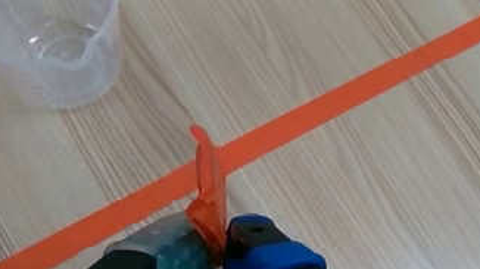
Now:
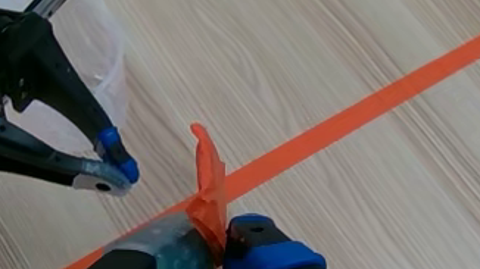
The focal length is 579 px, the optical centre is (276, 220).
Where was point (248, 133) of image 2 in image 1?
[252, 96]
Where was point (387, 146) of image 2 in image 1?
[403, 119]
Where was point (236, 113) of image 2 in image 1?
[240, 74]
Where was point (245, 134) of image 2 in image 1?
[249, 98]
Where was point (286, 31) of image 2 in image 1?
out of view
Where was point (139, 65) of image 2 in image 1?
[135, 13]
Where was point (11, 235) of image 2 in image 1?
out of view
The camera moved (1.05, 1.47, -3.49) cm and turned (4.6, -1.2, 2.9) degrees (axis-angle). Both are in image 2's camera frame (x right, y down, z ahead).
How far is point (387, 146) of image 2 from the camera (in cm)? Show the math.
Match in image 1: (403, 119)
Lens distortion: small
With the camera's turn undone = (403, 119) rotated by (-4.6, 1.2, -2.9) degrees = (410, 159)
Disparity in x = 410 - 387 = 23 px
Pixels from centre = 410 - 276 = 134 px
Depth = (focal length * move right - pixels from centre * move ahead) / disparity = (579 * 1.05 - 134 * (-3.49)) / 23 = (607.95 - (-467.66)) / 23 = 1075.61 / 23 = 46.8 cm
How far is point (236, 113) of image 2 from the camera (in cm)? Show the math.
Match in image 1: (240, 74)
Lens distortion: small
With the camera's turn undone = (240, 74) rotated by (-4.6, 1.2, -2.9) degrees = (247, 124)
Disparity in x = 247 - 236 = 11 px
Pixels from centre = 247 - 276 = -29 px
Depth = (focal length * move right - pixels from centre * move ahead) / disparity = (579 * 1.05 - (-29) * (-3.49)) / 11 = (607.95 - 101.21) / 11 = 506.74 / 11 = 46.1 cm
